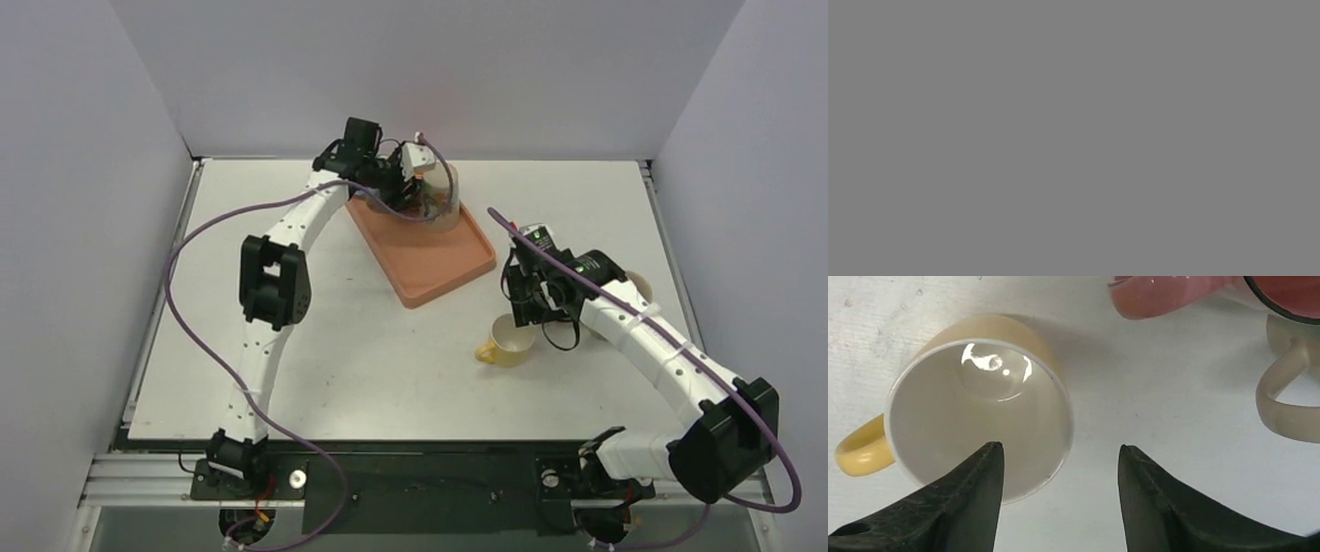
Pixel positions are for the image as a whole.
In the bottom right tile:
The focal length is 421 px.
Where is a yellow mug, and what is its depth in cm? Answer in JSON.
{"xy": [980, 411], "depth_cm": 26.7}
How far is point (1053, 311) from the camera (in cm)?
26.6
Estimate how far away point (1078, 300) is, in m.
0.265
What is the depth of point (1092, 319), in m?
0.270
